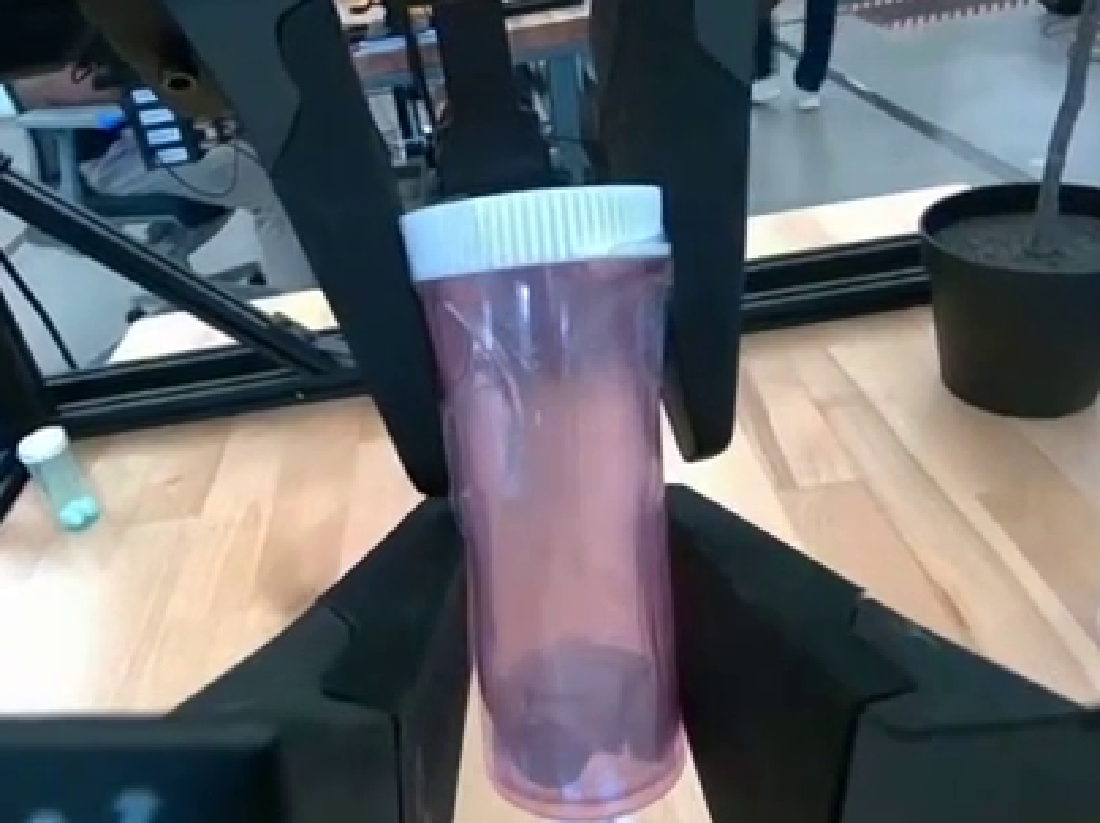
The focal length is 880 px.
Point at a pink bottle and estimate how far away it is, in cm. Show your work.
Pixel: (541, 267)
Opposite edges: (527, 193), (621, 813)
Size in pixels = √((621 − 527)² + (813 − 193)²) = 627 px
Real size ≈ 6.2 cm
Depth = focal length × real size ÷ size in pixels = 880 × 6.2 ÷ 627 = 8.7 cm
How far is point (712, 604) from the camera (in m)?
0.086
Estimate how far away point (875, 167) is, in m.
3.076
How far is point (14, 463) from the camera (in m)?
0.608
